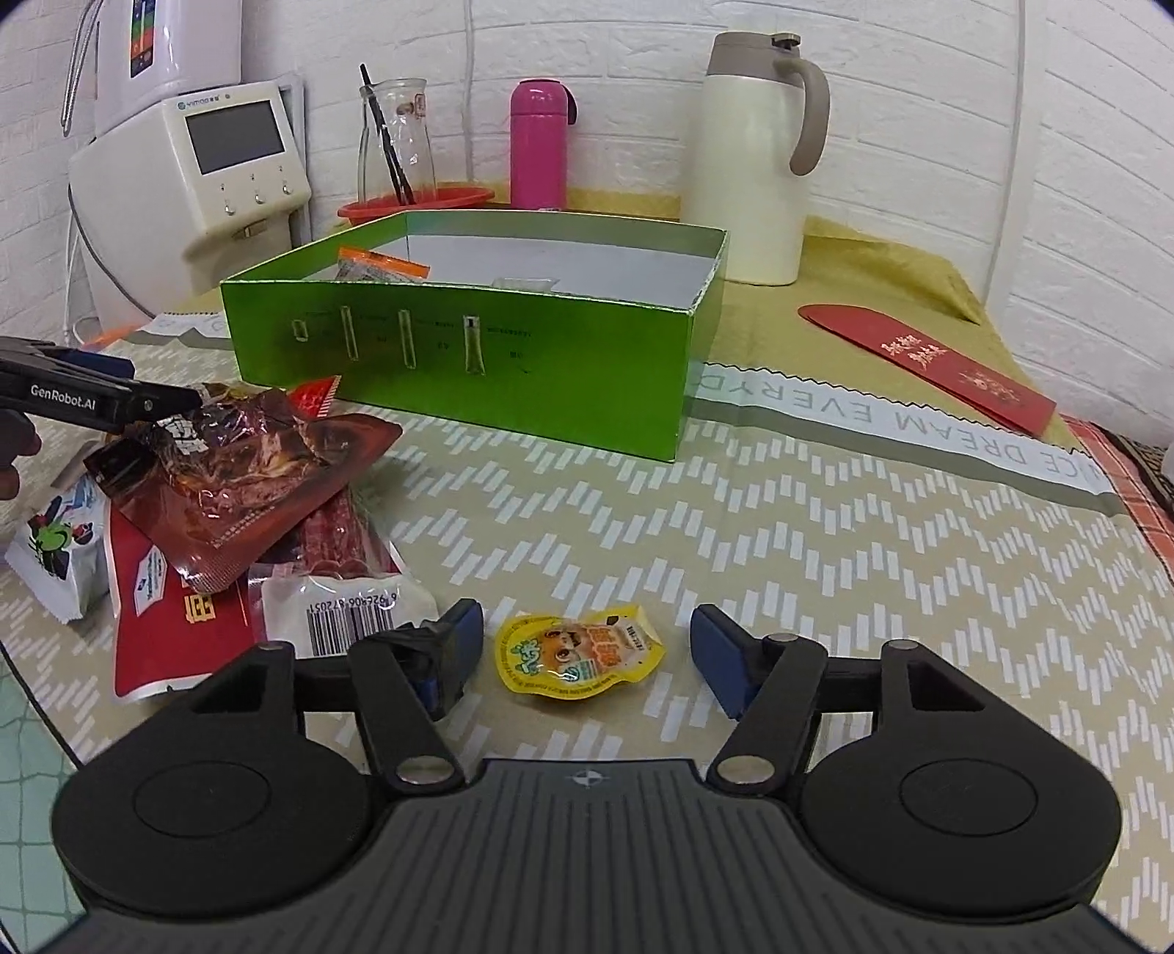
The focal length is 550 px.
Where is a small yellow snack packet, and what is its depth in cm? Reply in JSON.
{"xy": [580, 650], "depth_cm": 14.0}
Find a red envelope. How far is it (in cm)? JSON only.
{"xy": [932, 364], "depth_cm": 35.5}
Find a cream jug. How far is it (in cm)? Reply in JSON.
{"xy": [756, 162], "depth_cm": 42.8}
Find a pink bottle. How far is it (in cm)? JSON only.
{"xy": [540, 144], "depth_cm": 50.7}
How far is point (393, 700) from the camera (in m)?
0.070
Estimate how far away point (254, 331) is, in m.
0.270
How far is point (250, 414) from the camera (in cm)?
19.9
